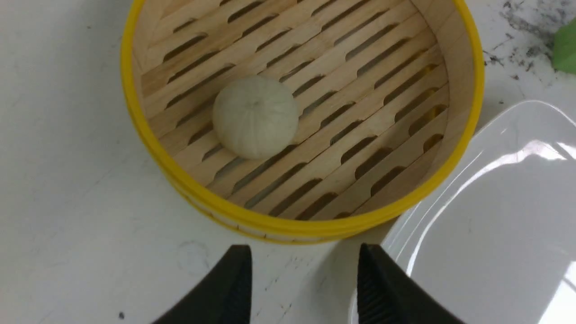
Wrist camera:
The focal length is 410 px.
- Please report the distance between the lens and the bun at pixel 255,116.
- The depth is 23.7 cm.
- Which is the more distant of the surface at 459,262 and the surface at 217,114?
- The surface at 459,262, it's more distant.
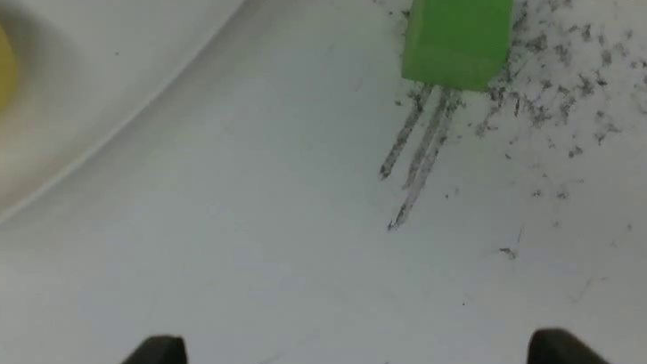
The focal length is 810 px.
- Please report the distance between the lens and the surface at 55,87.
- The depth is 31.9 cm.
